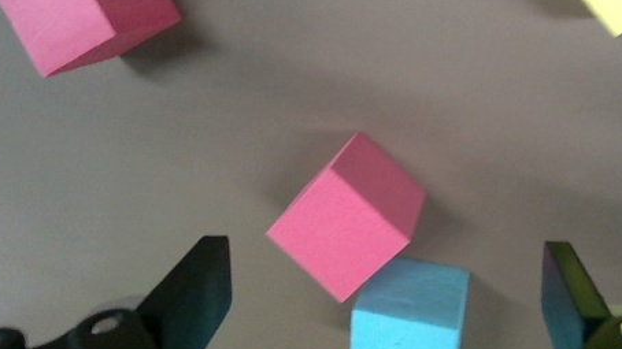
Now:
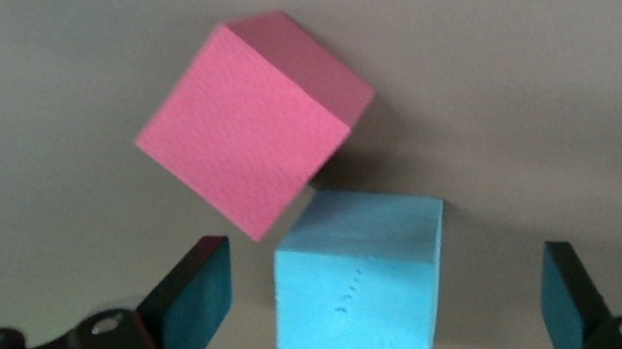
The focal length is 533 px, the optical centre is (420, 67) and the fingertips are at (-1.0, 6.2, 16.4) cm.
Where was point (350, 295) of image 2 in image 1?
[400, 342]
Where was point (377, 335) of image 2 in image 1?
out of view
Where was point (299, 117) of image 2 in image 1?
[374, 230]
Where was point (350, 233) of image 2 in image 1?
[402, 298]
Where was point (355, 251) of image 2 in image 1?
[405, 313]
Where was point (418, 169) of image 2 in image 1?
[452, 249]
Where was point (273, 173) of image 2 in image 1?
[356, 262]
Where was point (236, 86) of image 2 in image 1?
[334, 207]
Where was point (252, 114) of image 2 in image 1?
[344, 225]
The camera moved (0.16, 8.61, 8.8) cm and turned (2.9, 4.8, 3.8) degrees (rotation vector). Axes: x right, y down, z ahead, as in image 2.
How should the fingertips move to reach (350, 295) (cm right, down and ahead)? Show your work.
Match in image 1: (400, 342)
Lens distortion: small
With the camera's turn undone = (400, 342) rotated by (-2.9, -4.8, -3.8) degrees = (374, 381)
Disparity in y = 381 - 295 = 86 px
Pixels from centre = 381 - 67 = 314 px
Depth = (focal length * move down - pixels from centre * move ahead) / disparity = (533 * 8.61 - 314 * 8.8) / 86 = (4589.13 - 2763.2) / 86 = 1825.93 / 86 = 21.2 cm
Right of the camera = (x - centre x) * depth / focal length = (350 - 420) * 21.2 / 533 = -2.8 cm
Down from the camera = (y - centre y) * depth / focal length = (295 - 67) * 21.2 / 533 = 9.1 cm
From the fingertips = (right, down, depth) - fingertips = (-2.8, 9.1, 21.2) - (-1.0, 6.2, 16.4) = (-1.8, 2.9, 4.8) cm
Between the fingers? no
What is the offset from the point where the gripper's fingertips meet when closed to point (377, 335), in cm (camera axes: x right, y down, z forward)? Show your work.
Match in image 1: out of view, so can't triangulate
Depth by eye ~ 20.6 cm
Right of the camera = (x - centre x) * depth / focal length = (377 - 420) * 20.6 / 533 = -1.7 cm
Down from the camera = (y - centre y) * depth / focal length = (335 - 67) * 20.6 / 533 = 10.4 cm
From the fingertips = (right, down, depth) - fingertips = (-1.7, 10.4, 20.6) - (-1.0, 6.2, 16.4) = (-0.7, 4.2, 4.2) cm
Between the fingers? no
